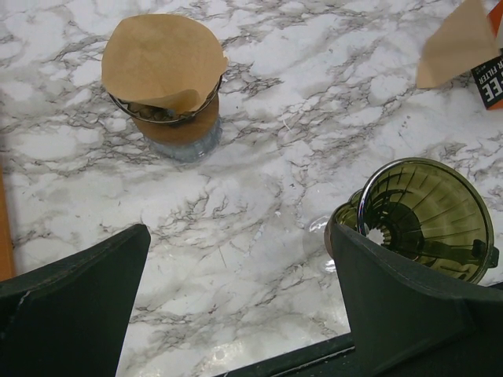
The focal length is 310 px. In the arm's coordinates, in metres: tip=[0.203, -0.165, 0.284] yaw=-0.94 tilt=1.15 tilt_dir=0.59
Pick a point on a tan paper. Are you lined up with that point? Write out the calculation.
Tan paper: at (165, 60)
Spot straight below the gripper: (230, 262)
Offset right in the image ≈ -0.071 m
Offset up in the image ≈ 0.192 m
Image right, in the arm's axes = (cos(yaw), sin(yaw)) = (cos(-0.94), sin(-0.94)) = (0.590, -0.808)
Image up, in the arm's axes = (-sin(yaw), cos(yaw)) = (0.808, 0.590)
Move = offset right · image right + offset up · image up = -0.071 · (0.590, -0.808) + 0.192 · (0.808, 0.590) = (0.113, 0.171) m
Goal = tip + move = (0.203, -0.165) + (0.113, 0.171) = (0.316, 0.006) m
Length of the move = √(0.113² + 0.171²) = 0.205 m
Lined up (within 0.02 m)? 0.205 ≥ 0.02, so no
